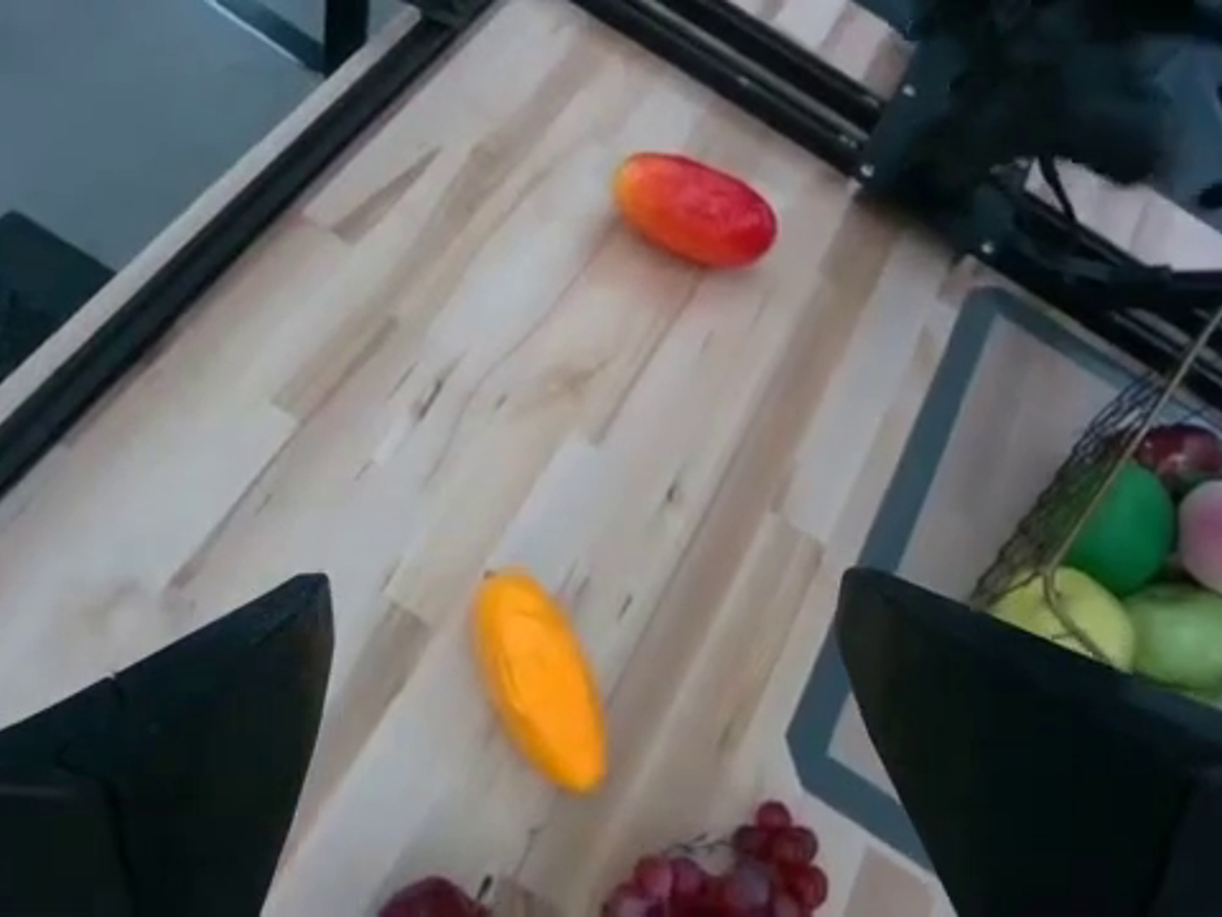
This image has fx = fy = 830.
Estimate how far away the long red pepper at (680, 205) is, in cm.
55.8
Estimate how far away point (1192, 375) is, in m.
0.624
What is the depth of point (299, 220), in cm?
52.8
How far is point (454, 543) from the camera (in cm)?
47.1
